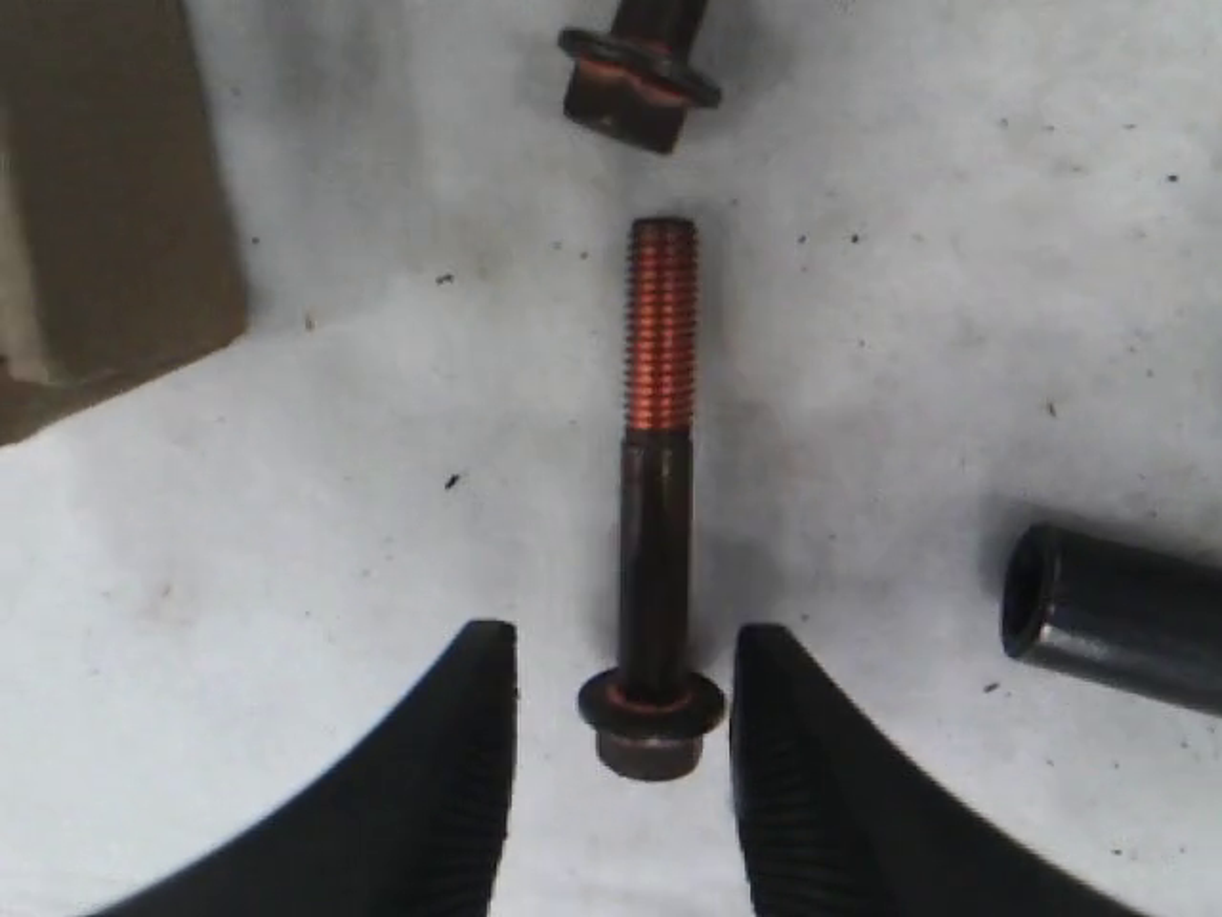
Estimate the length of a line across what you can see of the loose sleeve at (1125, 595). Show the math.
Real size ~ 1.7 cm
Edges: (1103, 683), (1138, 546)
Size in pixels = sqrt((1138 - 1103)**2 + (683 - 546)**2) = 141 px
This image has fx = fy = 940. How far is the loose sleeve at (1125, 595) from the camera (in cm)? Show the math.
Depth = focal length * real size / size in pixels = 940 * 1.7 / 141 = 11.3 cm
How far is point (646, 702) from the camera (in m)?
0.127
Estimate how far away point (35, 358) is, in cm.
9.8
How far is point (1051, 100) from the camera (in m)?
0.112
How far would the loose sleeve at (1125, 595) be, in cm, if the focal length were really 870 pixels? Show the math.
Depth = focal length * real size / size in pixels = 870 * 1.7 / 141 = 10.5 cm
